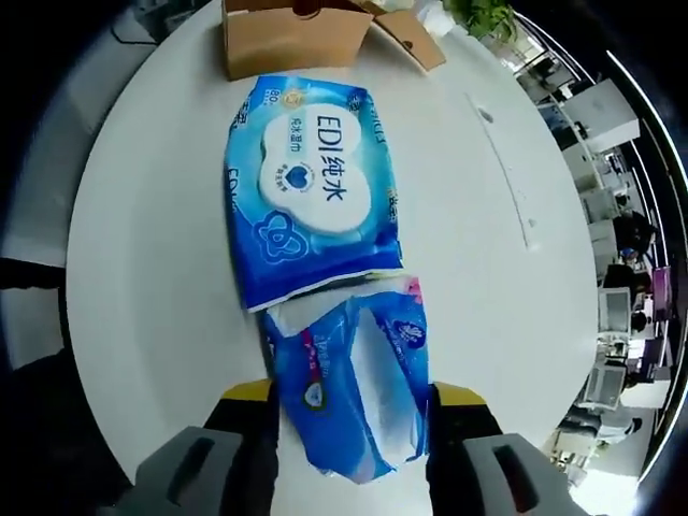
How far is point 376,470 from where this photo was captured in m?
0.10

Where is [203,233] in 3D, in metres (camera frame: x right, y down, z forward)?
(-0.109, -0.032, 0.138)

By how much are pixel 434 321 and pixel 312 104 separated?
0.685 ft

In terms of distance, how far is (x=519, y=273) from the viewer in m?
0.24

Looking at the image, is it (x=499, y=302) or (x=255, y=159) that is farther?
(x=499, y=302)

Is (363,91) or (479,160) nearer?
(363,91)

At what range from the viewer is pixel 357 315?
0.365ft

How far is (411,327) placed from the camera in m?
0.12

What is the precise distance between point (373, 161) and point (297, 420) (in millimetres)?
174

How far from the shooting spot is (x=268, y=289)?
121 mm

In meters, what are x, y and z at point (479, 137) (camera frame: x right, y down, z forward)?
(0.192, -0.214, 0.257)

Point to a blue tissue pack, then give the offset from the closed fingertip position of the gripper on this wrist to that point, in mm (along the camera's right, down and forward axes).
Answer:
(350, 392), offset (-12, 2, -25)

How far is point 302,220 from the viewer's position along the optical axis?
0.424 ft

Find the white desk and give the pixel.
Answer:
(151, 270)

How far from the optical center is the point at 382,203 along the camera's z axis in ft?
0.48

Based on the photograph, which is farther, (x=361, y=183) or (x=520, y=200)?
(x=520, y=200)

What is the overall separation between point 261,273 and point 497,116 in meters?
0.50

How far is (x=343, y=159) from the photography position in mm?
140

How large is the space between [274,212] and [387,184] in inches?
3.11
